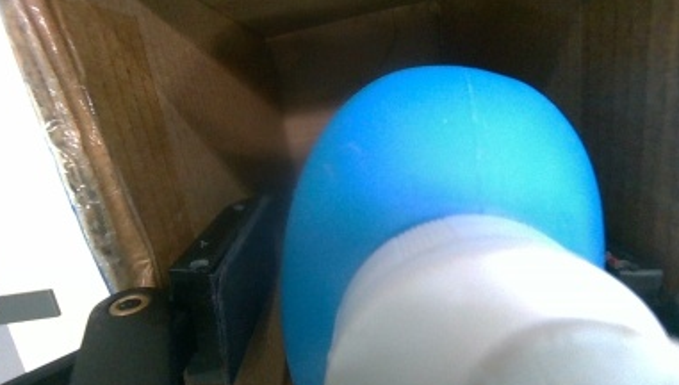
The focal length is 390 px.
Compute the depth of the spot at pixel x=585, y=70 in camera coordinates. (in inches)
about 3.4 in
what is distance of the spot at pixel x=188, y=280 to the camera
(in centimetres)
about 7.1 cm
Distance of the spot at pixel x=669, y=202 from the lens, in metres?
about 0.068 m
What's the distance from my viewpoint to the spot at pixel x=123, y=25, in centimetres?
about 7.8 cm
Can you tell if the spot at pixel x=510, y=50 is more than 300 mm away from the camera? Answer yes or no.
no
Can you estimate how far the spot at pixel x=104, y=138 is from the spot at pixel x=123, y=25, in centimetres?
about 2.6 cm
